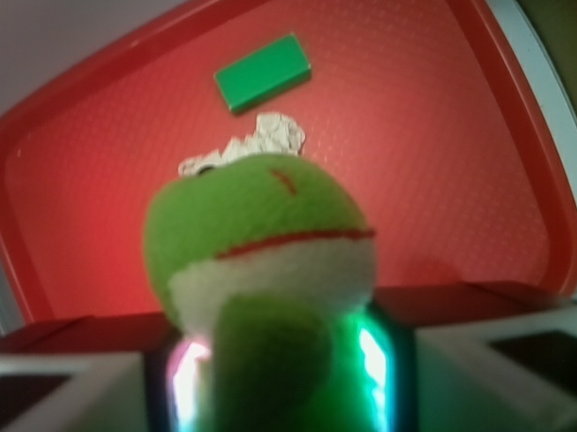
Operator: How far from pixel (221, 140) is pixel (399, 25)?
a. 10 cm b. 15 cm c. 22 cm
Robot: b
Operator: How far back from the lens is pixel (460, 94)?
a. 21 cm b. 11 cm
Robot: a
Operator: dist pixel (514, 205) to pixel (121, 108)?
a. 85 cm b. 50 cm c. 30 cm
Robot: c
